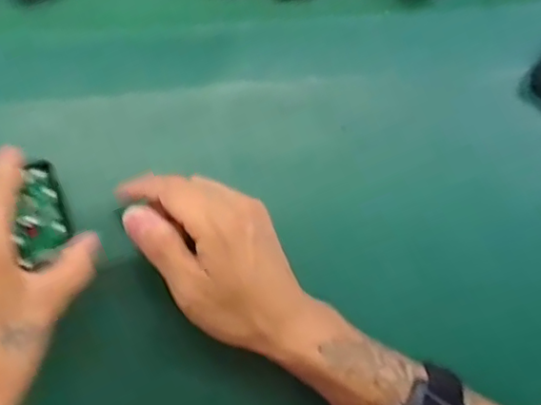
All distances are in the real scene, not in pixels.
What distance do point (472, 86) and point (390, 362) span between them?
246 millimetres

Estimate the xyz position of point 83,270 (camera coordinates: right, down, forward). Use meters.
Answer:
(-0.108, 0.039, 0.313)

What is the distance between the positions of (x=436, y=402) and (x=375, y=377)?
3.4 cm

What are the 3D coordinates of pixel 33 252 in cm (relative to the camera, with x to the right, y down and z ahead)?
(-14.5, 3.1, 32.9)

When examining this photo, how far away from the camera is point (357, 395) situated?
0.35m

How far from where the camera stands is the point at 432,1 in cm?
48.8

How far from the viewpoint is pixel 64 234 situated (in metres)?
0.33

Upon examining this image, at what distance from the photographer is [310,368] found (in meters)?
0.35

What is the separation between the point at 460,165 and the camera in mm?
522

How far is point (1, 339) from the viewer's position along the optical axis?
10.24 inches

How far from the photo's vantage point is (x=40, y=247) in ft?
1.08

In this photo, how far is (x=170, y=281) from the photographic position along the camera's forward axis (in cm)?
33.2

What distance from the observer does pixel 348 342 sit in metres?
0.36

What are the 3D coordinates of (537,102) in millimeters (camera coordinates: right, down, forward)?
(190, -75, 485)
